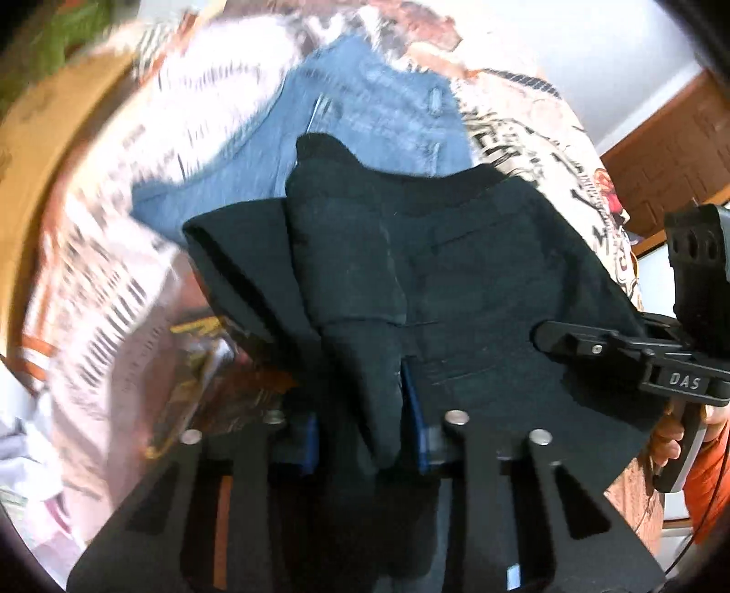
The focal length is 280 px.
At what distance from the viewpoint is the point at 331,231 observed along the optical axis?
0.385 feet

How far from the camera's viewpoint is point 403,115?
0.775 ft

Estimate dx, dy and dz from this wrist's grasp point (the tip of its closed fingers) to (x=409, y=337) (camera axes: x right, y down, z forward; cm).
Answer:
(2.2, -1.3, 1.0)

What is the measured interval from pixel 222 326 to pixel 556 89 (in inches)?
26.78

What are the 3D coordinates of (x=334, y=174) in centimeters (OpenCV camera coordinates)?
(-1.6, -5.8, 12.7)

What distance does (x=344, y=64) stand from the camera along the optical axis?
0.711 ft

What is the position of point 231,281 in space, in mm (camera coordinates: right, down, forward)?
(-64, -6, 121)

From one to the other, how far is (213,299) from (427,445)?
11.7 centimetres

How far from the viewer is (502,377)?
0.454ft

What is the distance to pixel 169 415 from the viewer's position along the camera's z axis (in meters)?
0.112

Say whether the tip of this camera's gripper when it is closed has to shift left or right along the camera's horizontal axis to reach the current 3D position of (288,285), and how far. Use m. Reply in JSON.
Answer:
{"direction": "left", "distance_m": 0.033}

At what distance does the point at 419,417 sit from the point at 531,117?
527 mm

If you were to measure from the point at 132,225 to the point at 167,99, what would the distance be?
0.146 metres

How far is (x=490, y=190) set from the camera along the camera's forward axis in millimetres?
169

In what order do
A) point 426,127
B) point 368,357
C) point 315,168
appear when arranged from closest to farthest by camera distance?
point 368,357 < point 315,168 < point 426,127

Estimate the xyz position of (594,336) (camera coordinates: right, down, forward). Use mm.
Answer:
(140, 26, 129)

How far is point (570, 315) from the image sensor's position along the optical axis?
15.3cm

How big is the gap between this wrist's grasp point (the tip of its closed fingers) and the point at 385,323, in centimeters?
3.0

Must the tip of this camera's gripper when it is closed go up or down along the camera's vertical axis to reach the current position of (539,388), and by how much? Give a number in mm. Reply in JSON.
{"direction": "down", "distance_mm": 20}

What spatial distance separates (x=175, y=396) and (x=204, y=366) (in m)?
0.025

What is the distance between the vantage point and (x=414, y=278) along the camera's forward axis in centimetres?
14.8

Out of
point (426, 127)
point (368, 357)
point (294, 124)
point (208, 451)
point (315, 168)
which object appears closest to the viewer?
point (208, 451)

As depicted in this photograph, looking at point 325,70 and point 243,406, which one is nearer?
point 243,406

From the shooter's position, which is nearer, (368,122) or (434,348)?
(434,348)

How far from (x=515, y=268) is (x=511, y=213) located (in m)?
0.040

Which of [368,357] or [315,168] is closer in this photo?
[368,357]

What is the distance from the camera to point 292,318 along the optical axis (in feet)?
0.371
